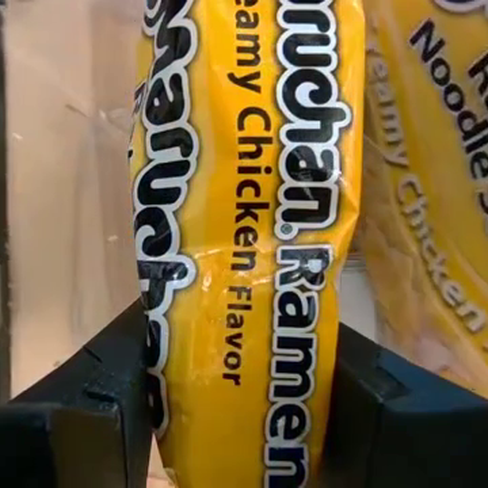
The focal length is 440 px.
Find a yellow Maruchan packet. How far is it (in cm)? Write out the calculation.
Pixel: (246, 151)
Opposite edges: (136, 240), (347, 246)
Apparent size = sqrt((347 - 136)^2 + (246 - 240)^2) = 211 px
Real size: about 3.6 cm
Distance from the camera = focal length * real size / apparent size = 440 * 3.6 / 211 = 7.5 cm
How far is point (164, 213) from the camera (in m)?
0.07
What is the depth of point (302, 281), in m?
0.07
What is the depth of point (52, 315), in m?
0.25
